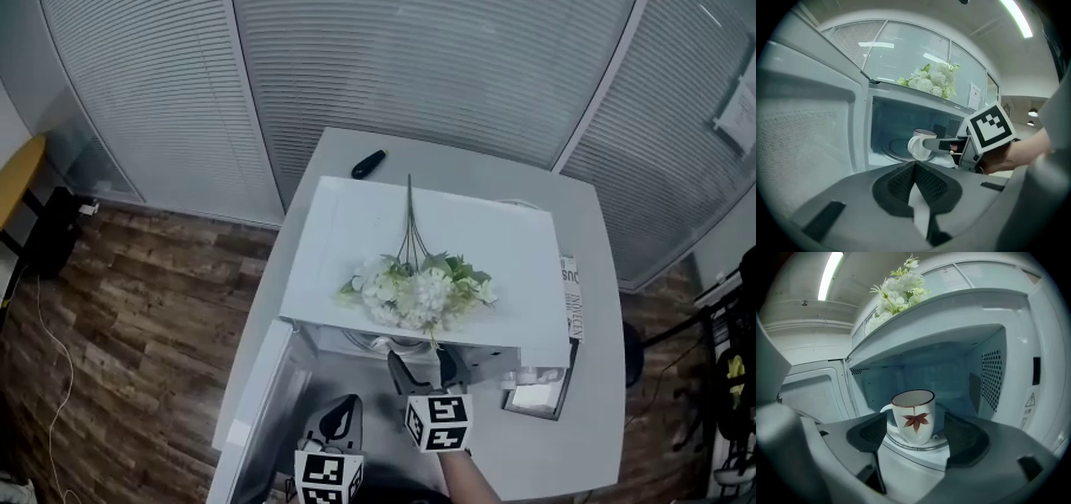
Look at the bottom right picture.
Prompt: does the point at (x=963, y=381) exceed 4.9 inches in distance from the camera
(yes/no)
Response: Yes

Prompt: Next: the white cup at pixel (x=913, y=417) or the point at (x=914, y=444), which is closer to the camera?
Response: The white cup at pixel (x=913, y=417)

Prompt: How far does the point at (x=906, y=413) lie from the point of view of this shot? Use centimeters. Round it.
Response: Approx. 9 centimeters

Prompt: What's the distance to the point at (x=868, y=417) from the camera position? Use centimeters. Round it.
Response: Approx. 6 centimeters

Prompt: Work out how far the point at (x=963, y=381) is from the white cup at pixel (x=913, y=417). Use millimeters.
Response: Approx. 247 millimeters

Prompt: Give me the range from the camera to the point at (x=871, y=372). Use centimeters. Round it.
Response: Approx. 23 centimeters

